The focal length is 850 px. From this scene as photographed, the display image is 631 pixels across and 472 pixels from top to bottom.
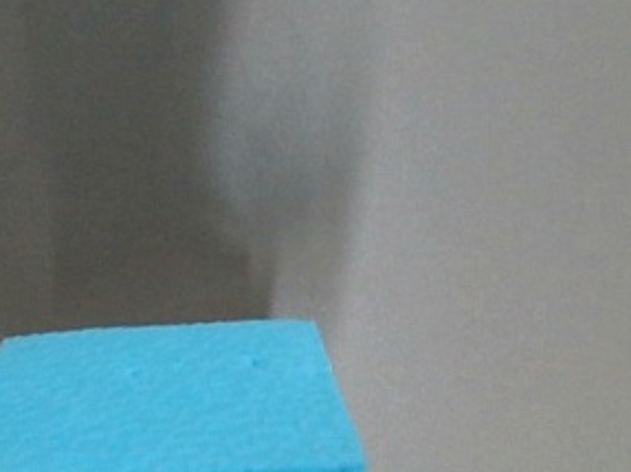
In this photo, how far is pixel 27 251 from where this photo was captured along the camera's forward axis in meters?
0.192

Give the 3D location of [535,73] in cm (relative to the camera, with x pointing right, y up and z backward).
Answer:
(5.5, 4.1, -21.9)

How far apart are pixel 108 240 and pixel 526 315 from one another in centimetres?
11.0

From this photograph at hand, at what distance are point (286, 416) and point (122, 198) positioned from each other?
0.094 metres

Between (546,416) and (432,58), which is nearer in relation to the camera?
(432,58)

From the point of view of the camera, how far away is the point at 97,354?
0.144 meters

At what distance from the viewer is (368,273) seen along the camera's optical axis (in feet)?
0.711

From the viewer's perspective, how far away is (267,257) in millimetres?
209

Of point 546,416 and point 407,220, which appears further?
point 546,416

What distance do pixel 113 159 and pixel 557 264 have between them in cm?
11.8

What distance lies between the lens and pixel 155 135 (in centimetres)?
19.5

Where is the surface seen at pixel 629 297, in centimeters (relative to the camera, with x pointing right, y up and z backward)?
(8.3, -1.6, -23.8)

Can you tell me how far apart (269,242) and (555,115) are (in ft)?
0.264

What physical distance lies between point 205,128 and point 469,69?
0.068 meters

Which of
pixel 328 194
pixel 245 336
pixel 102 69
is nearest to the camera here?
pixel 245 336

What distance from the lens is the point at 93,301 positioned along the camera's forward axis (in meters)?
0.199

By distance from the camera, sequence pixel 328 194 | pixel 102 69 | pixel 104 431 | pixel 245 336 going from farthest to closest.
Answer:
pixel 328 194
pixel 102 69
pixel 245 336
pixel 104 431

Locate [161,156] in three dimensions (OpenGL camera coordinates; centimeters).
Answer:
(-3.6, 1.9, -19.7)

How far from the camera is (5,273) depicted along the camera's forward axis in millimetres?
192

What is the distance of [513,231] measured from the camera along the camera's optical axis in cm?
22.5

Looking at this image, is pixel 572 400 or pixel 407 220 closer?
pixel 407 220

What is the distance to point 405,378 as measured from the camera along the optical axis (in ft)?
0.738

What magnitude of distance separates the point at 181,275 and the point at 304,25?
67 millimetres
